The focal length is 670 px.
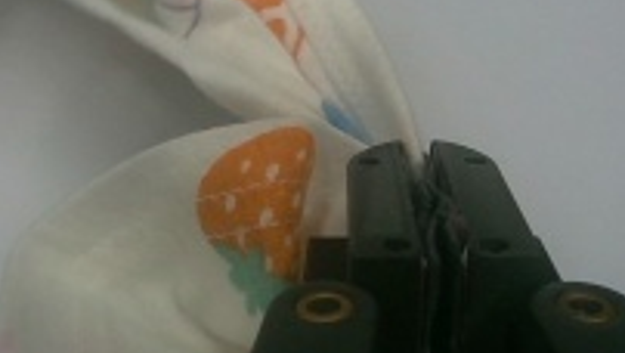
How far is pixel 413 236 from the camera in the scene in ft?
0.277

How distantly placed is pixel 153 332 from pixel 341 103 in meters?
0.056

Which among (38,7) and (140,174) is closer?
(140,174)

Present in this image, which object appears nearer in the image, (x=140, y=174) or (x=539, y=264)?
(x=539, y=264)

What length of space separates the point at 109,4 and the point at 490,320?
102 mm

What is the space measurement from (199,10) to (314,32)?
0.076 ft

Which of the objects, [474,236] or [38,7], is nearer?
[474,236]

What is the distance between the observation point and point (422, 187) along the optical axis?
0.112 m

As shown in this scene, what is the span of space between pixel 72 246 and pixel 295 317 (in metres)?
0.058

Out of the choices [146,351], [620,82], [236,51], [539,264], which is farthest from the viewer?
[620,82]

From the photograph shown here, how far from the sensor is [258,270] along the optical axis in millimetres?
112

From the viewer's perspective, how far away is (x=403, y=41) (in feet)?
0.515

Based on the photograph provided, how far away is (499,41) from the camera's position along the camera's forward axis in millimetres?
158

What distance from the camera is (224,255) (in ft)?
0.374

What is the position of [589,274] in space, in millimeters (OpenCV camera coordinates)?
(57, 20, 134)

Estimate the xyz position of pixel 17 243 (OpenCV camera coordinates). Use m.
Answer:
(-0.053, 0.012, 0.123)

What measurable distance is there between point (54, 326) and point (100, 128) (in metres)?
0.048

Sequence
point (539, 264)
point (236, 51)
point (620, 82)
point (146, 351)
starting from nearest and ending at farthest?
point (539, 264) < point (146, 351) < point (236, 51) < point (620, 82)

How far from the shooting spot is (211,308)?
114mm

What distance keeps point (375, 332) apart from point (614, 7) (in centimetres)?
13.0

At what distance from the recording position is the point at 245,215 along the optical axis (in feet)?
0.366

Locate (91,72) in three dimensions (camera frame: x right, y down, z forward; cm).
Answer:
(-4.8, -2.2, 14.8)

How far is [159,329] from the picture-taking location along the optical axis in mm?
111
